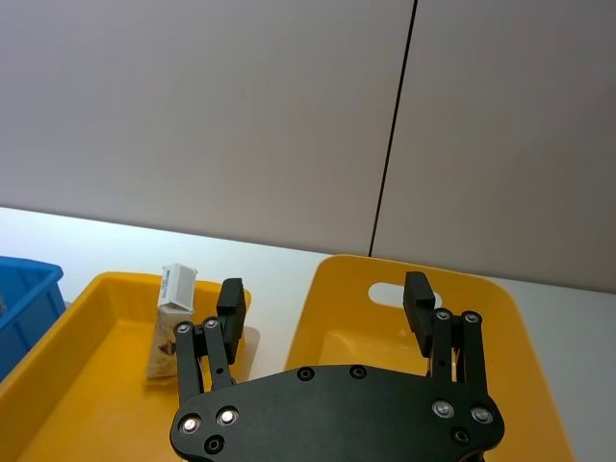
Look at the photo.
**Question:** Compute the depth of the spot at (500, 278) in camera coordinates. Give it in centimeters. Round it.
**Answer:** 58 centimeters

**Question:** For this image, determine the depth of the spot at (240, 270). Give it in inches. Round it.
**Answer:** 22 inches

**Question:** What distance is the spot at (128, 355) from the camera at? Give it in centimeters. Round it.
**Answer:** 41 centimeters

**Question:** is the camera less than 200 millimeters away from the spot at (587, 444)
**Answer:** no

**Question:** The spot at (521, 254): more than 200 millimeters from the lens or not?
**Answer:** yes

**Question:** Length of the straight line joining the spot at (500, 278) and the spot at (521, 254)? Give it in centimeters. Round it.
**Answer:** 5 centimeters

